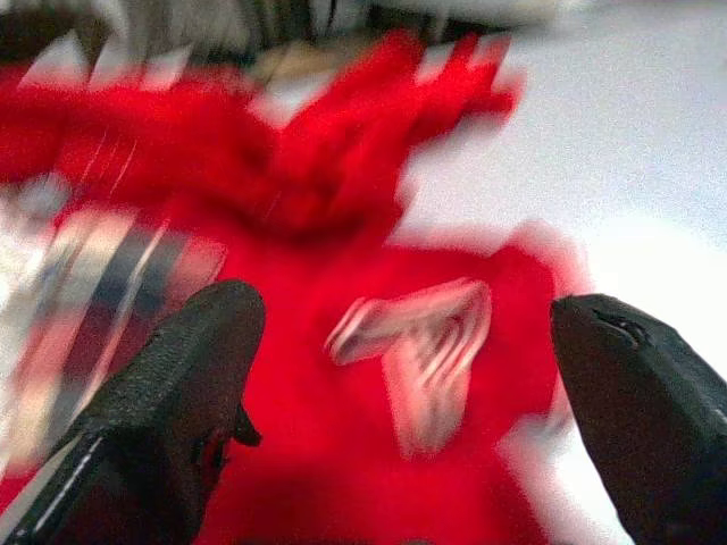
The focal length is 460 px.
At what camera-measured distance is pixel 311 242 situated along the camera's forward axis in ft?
0.77

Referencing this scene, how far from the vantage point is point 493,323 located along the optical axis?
193 mm

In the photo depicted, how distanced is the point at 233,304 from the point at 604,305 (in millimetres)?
69

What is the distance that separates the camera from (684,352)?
7.0cm

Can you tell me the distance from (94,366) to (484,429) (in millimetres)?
126

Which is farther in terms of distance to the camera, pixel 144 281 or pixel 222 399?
pixel 144 281

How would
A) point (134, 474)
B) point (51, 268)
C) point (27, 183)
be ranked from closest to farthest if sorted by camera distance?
point (134, 474), point (51, 268), point (27, 183)

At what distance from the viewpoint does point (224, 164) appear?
0.22 m

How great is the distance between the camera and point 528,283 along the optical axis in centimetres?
20.9

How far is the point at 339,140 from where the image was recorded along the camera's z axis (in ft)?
1.05

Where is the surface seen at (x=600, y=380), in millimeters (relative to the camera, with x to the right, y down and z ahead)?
(41, 19, 82)

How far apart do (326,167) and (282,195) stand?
2.8 cm

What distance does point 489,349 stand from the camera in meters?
0.18

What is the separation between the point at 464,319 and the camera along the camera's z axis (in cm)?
19.1

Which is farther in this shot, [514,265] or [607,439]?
[514,265]

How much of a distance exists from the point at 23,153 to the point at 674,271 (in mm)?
321

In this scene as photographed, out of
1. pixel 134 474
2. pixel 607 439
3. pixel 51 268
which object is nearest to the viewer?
pixel 134 474

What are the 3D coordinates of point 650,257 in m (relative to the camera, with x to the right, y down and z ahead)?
(0.157, -0.010, 0.257)

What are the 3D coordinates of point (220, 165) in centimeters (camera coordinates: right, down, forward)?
(-6.9, -5.1, 21.8)

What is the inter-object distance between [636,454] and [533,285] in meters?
0.14

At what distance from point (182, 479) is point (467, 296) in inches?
5.97

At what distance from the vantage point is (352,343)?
182 millimetres

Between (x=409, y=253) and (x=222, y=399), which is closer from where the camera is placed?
(x=222, y=399)
